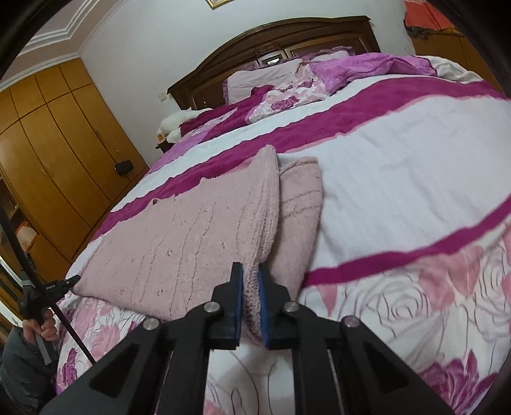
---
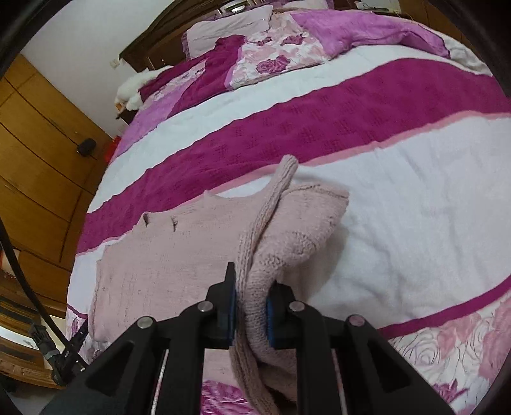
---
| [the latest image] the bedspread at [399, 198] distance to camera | 6.2 inches |
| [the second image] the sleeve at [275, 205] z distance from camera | 5.1 inches |
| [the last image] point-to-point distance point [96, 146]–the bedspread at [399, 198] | 99.3 inches |
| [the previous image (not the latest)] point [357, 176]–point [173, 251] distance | 8.3 inches |
